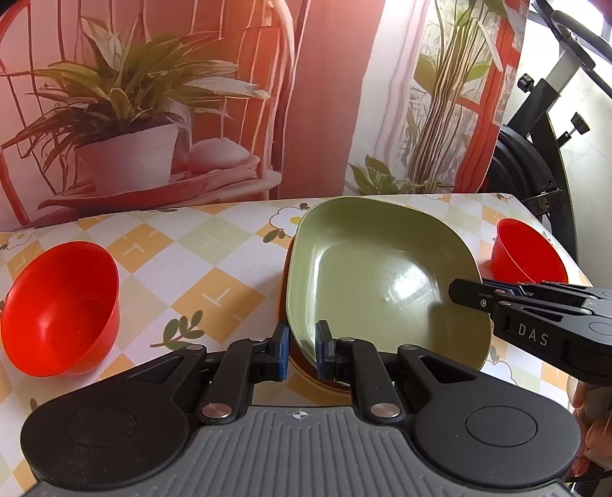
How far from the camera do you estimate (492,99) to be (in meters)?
0.399

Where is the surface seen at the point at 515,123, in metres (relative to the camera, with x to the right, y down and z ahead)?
(0.529, -0.334, 0.491)

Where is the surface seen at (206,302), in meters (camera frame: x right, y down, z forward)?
(-0.072, 0.033, 0.212)

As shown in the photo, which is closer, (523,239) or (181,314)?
(181,314)

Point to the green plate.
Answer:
(382, 283)

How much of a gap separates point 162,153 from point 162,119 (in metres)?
0.045

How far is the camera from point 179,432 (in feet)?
0.161

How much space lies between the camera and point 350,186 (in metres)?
0.460

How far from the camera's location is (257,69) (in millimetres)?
271

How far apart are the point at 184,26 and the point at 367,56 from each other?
230 millimetres

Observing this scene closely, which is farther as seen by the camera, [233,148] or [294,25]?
[233,148]

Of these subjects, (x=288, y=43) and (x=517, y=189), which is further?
(x=517, y=189)

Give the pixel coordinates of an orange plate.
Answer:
(301, 369)

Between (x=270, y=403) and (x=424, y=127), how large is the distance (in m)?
0.462

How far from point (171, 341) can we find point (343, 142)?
1.153 feet

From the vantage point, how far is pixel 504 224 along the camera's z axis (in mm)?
256

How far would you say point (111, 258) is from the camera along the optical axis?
0.168 m

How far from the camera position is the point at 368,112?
36.8 centimetres

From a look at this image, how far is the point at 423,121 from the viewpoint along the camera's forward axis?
40.2cm
